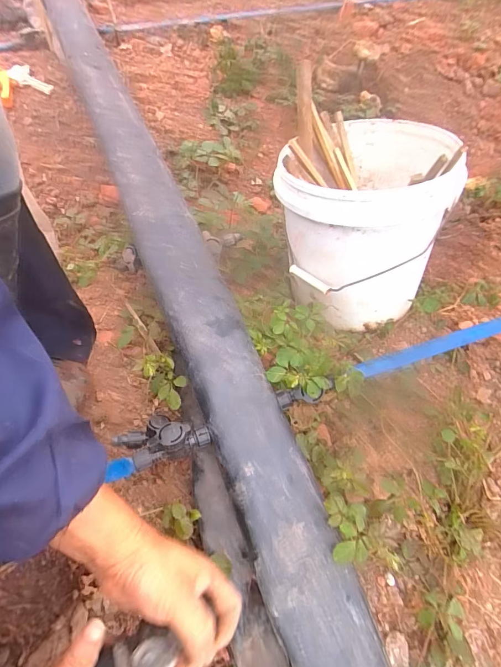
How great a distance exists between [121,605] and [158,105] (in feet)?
3.275

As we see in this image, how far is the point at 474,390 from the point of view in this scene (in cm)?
56.9

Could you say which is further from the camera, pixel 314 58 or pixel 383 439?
pixel 314 58

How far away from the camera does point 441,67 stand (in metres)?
1.055

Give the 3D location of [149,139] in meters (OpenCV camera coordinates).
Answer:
(-0.179, -0.344, 0.644)

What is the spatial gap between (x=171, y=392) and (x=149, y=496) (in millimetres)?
141

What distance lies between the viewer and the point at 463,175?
0.478m

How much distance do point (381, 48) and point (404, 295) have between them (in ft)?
2.855

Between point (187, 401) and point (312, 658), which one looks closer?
point (312, 658)

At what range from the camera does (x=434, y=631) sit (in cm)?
43.7

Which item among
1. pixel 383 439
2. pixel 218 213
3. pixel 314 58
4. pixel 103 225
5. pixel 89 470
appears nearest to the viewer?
pixel 89 470

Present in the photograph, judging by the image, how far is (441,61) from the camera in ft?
3.484

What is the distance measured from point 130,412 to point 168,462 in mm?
91

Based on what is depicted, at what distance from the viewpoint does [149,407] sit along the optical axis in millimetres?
526

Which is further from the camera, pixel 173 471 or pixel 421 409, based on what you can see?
pixel 421 409

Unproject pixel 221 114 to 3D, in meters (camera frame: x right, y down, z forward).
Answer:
(-0.070, -0.532, 0.883)

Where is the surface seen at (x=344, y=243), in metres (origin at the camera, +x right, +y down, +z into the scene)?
(0.129, -0.124, 0.500)

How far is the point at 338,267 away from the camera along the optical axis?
1.728 feet

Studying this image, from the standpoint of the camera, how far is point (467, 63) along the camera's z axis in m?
1.093

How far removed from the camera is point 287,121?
2.983 feet

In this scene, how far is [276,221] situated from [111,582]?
74.2cm

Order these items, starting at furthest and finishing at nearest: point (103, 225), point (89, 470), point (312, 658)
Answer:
point (103, 225) > point (312, 658) > point (89, 470)

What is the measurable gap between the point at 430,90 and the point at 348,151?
0.664 m
